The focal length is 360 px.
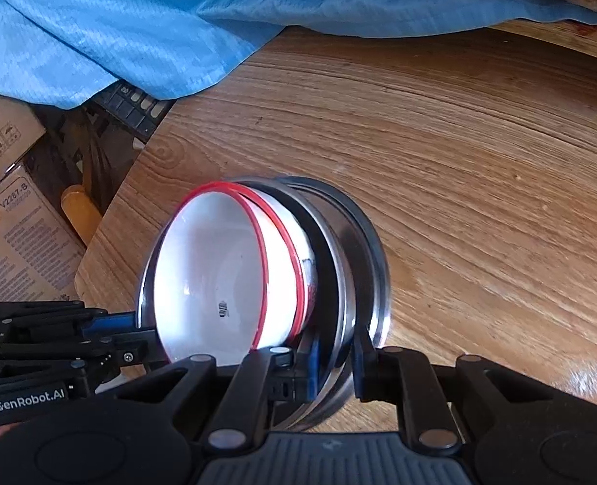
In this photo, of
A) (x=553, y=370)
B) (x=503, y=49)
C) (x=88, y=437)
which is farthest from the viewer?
(x=503, y=49)

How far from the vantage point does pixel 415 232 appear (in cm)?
21.4

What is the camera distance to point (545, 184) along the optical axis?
180 millimetres

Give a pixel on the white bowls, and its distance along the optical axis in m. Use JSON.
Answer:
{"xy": [216, 269], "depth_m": 0.167}

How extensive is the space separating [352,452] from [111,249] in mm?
398

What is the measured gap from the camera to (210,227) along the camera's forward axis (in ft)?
0.52

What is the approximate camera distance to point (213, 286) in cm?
17.0

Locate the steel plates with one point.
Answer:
(348, 278)

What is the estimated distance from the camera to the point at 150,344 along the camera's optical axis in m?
0.17

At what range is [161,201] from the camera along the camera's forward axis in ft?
1.17

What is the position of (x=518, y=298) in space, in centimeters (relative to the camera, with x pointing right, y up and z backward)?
(12.0, -3.1, -16.9)

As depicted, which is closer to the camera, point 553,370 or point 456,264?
point 553,370

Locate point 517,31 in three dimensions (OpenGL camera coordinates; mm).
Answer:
(129, 130, -160)

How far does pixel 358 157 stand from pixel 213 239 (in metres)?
0.14

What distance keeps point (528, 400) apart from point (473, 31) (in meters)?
0.30

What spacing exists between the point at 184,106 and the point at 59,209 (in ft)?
0.88

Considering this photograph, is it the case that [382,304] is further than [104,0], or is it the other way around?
[104,0]

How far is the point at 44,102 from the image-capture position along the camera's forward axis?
29.6 centimetres

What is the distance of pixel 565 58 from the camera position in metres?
0.19
